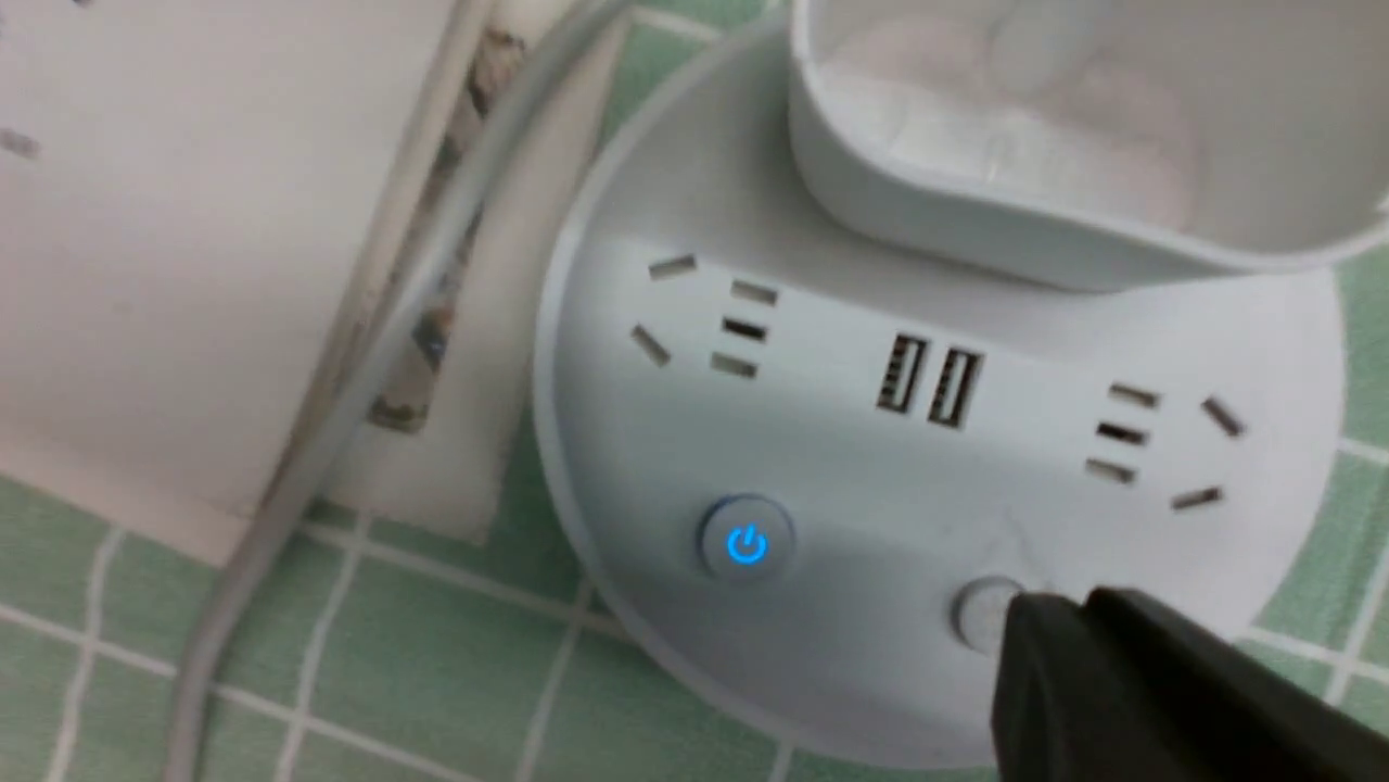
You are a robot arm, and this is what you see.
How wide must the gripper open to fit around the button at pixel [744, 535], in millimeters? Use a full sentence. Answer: The breadth of the button at pixel [744, 535] is about 16 mm.
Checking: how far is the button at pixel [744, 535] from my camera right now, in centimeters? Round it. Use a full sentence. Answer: The button at pixel [744, 535] is at a depth of 16 cm.
